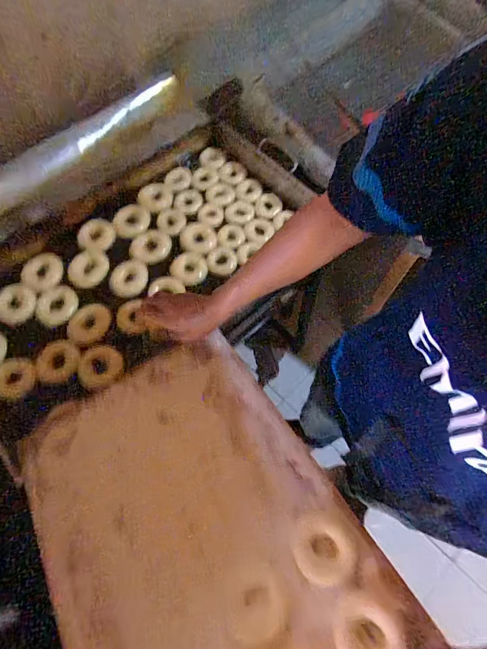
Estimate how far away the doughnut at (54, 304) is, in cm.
92.2
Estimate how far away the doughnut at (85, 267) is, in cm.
96.9
